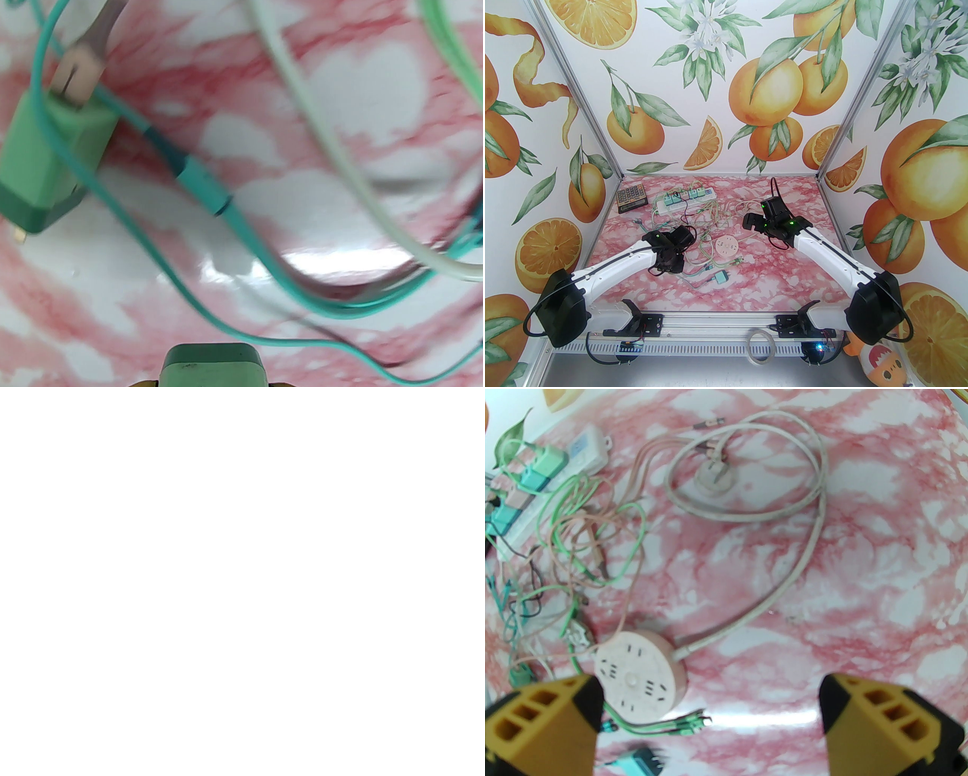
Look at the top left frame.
Are the camera and the point at 212,198 separated by more than 0.2 meters?
Answer: nope
Let me know the depth of the point at 162,57.
Answer: 0.130 meters
Compare the point at 297,166 with the point at 111,7: which one is closer to the camera?
Answer: the point at 111,7
What depth does the camera see the point at 381,15 at?
Answer: 0.123 meters
Which one is less deep in the scene, the point at 54,316 or the point at 221,213?
Answer: the point at 221,213
